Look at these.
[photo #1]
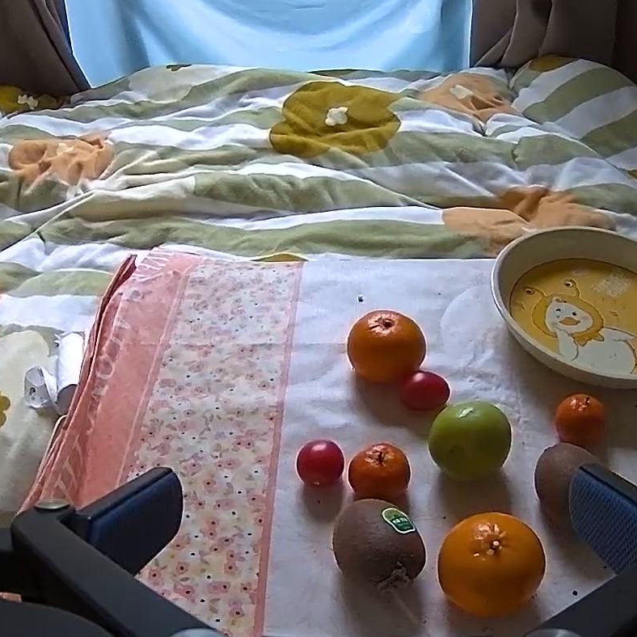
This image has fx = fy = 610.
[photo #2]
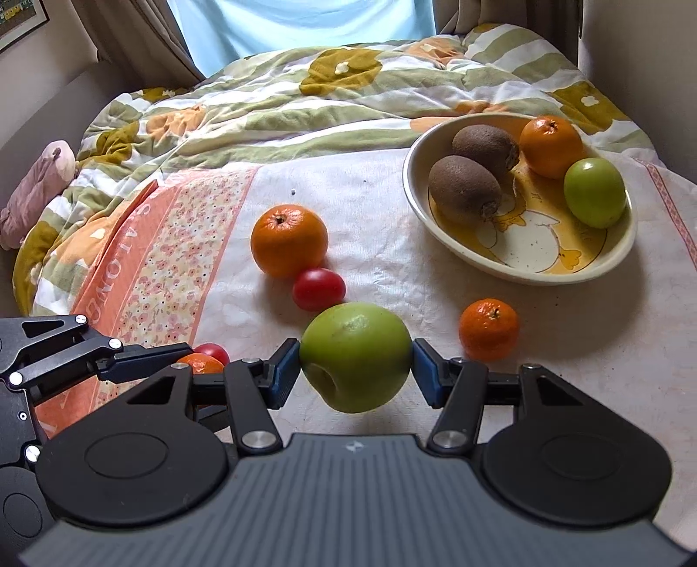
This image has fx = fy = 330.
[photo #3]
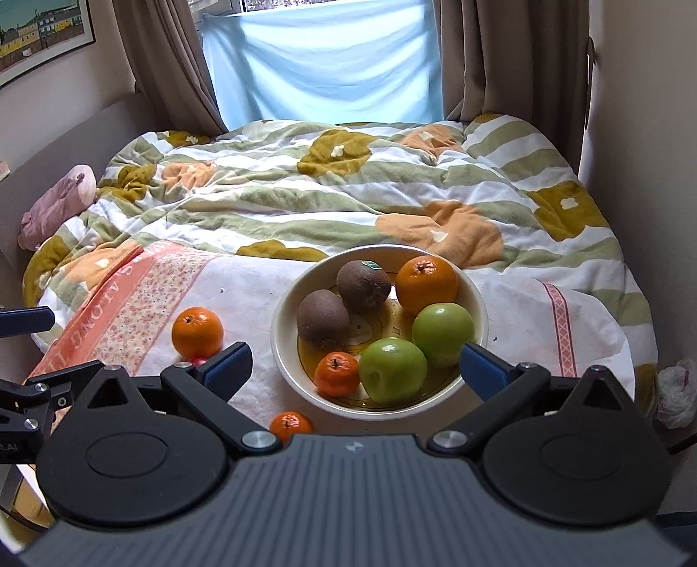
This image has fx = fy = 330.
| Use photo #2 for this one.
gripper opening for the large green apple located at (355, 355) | 46 millimetres. |
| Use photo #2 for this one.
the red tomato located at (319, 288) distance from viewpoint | 208 millimetres. |
